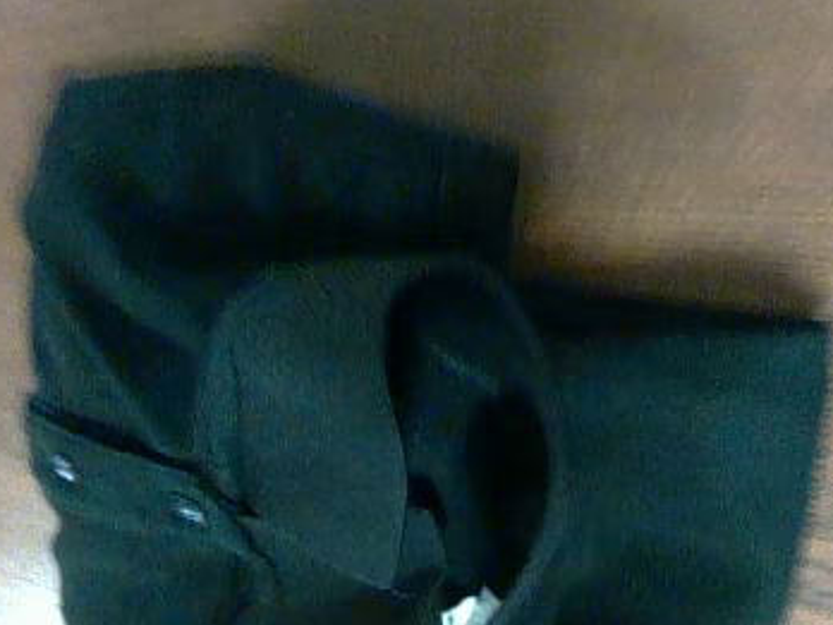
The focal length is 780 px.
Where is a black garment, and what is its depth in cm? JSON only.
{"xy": [357, 434], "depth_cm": 19.0}
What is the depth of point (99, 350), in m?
0.21
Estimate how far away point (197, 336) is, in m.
0.20
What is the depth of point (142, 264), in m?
0.21
